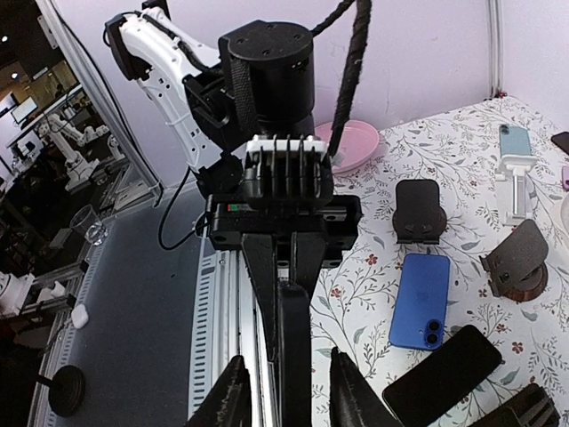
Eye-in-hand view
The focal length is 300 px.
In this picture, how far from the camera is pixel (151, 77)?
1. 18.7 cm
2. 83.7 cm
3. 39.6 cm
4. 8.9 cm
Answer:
3
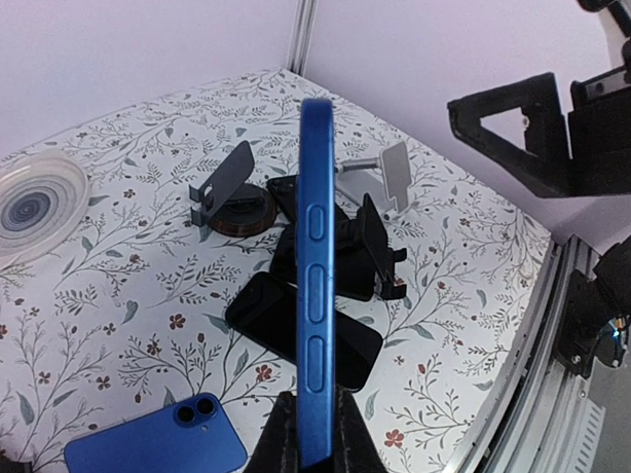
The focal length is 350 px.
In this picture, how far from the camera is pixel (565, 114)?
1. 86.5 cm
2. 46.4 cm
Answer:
2
